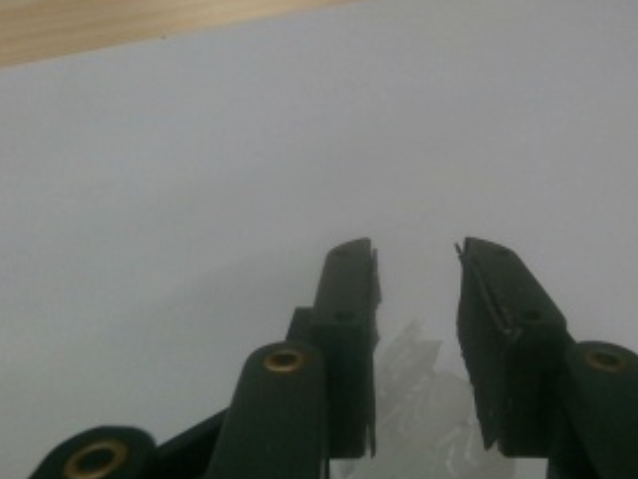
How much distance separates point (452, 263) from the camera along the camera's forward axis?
0.576 ft

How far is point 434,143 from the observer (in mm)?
209

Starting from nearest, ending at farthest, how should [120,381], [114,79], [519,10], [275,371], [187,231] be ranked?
[275,371] → [120,381] → [187,231] → [114,79] → [519,10]

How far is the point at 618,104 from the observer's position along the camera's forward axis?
0.223 metres

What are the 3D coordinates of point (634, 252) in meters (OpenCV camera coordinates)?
(0.119, 0.005, 0.177)

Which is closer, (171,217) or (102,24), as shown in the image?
(171,217)

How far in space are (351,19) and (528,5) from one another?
0.100 metres

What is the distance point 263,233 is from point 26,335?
0.081 meters

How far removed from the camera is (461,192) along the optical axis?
194 mm

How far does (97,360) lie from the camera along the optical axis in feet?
0.522

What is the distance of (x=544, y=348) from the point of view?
2.78 inches

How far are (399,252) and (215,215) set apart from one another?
0.069 metres

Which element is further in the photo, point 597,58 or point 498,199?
point 597,58

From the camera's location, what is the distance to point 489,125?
21.5 cm

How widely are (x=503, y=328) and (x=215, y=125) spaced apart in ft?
0.556

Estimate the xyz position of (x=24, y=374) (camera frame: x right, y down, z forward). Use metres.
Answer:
(-0.088, 0.040, 0.157)

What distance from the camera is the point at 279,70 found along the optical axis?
0.775ft

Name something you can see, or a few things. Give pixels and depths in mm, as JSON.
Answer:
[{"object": "shuttlecock", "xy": [422, 459], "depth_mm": 125}]
